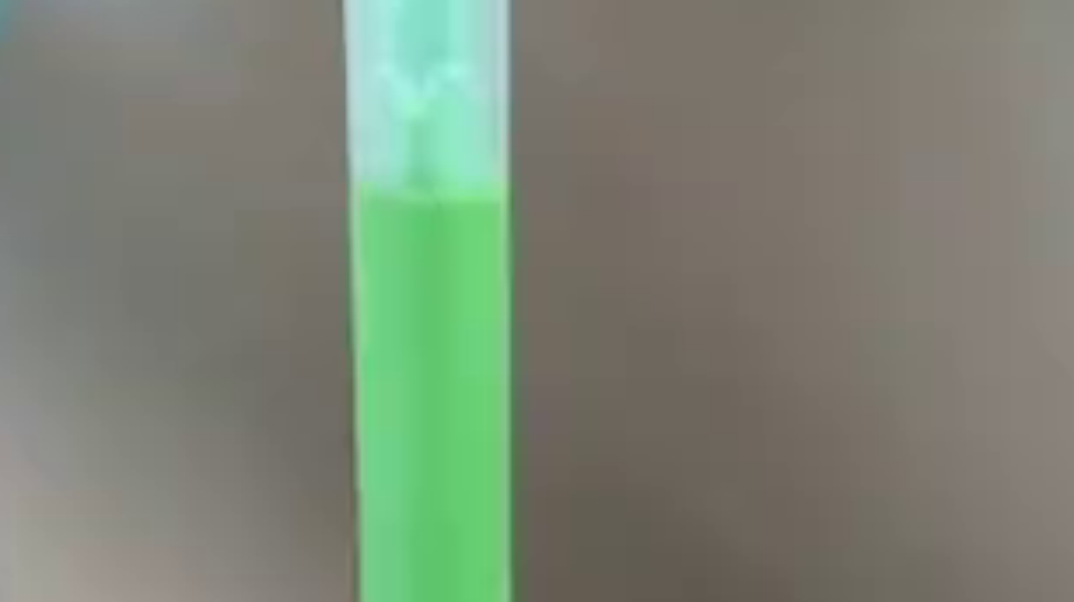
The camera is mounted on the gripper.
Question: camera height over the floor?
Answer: It's 0.487 meters up.

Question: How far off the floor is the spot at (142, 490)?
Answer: Its height is 0.000 meters.

